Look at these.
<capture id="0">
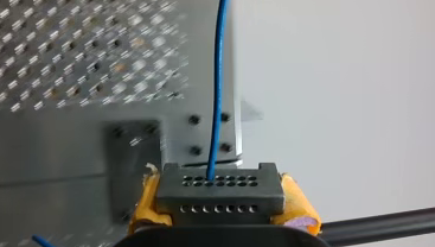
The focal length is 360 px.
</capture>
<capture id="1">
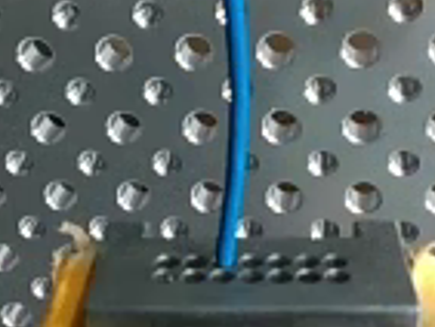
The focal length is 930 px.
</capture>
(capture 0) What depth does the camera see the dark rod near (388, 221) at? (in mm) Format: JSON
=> {"result_mm": 419}
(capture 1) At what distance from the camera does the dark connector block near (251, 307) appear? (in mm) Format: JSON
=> {"result_mm": 113}
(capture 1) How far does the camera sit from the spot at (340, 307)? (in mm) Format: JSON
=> {"result_mm": 112}
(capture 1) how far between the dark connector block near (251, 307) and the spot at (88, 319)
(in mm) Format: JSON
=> {"result_mm": 21}
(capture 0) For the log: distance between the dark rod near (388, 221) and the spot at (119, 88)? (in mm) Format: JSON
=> {"result_mm": 338}
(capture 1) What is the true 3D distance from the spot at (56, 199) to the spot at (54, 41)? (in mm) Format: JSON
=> {"result_mm": 46}
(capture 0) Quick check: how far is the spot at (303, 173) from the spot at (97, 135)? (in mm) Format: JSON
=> {"result_mm": 225}
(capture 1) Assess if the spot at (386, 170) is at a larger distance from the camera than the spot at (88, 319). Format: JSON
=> {"result": true}
